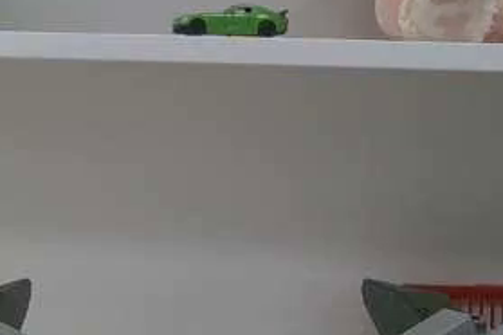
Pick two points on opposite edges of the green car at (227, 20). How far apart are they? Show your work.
True span ≈ 8.2 cm
Edge pixels: (173, 20), (289, 20)
Span in the image = 289 - 173 = 116 px
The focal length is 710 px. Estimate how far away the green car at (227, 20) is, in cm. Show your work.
Depth = focal length · true span / span in the image = 710 · 8.2 / 116 = 50.2 cm
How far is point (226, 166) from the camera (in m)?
0.725
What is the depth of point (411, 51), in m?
0.467
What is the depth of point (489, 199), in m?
0.706
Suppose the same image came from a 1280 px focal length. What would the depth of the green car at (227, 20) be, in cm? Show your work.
Depth = focal length · true span / span in the image = 1280 · 8.2 / 116 = 90.5 cm
